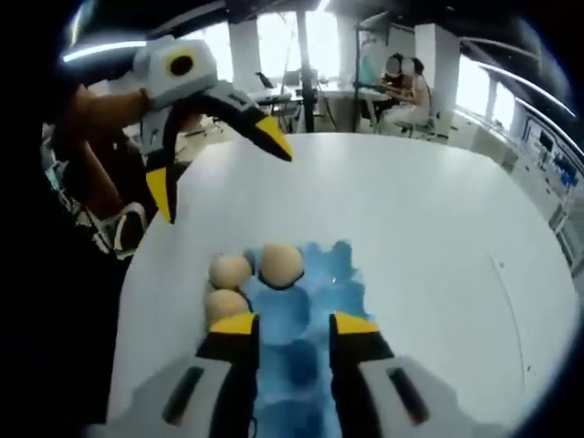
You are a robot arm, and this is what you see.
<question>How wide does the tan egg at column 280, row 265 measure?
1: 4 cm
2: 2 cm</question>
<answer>1</answer>
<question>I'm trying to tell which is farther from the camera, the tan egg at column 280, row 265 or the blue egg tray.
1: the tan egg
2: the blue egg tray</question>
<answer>1</answer>
